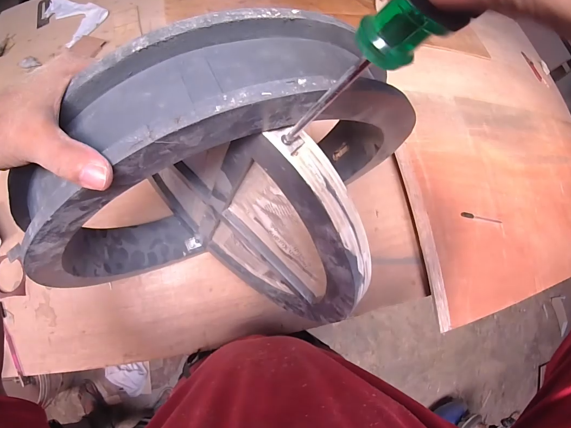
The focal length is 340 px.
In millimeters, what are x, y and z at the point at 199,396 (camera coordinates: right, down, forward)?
(-83, 176, 281)

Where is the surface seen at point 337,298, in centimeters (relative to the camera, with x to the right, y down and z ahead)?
(5.4, 8.6, 33.7)

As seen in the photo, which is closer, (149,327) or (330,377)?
(330,377)

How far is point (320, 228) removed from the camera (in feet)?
0.868

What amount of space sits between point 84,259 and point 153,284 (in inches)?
8.62

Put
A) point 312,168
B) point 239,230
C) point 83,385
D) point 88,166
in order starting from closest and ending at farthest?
point 88,166 → point 312,168 → point 239,230 → point 83,385

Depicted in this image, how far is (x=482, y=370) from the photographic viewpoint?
1526mm

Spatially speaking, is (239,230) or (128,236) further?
(128,236)

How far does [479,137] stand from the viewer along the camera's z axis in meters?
0.833

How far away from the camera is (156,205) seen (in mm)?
689

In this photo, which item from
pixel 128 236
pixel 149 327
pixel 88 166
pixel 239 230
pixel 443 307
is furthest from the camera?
pixel 443 307

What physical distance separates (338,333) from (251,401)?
1.270m

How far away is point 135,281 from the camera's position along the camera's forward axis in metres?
0.594

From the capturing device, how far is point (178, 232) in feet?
1.939

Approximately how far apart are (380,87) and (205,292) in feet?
1.681

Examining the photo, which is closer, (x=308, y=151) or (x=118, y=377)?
(x=308, y=151)

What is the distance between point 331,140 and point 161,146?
0.387m

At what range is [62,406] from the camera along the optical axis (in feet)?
3.867

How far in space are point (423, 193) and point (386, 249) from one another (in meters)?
0.162

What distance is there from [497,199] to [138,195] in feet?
2.927

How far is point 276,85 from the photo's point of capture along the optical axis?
0.610ft

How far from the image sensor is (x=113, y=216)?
0.622 m

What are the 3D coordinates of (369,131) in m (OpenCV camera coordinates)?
(0.113, -0.112, 0.433)
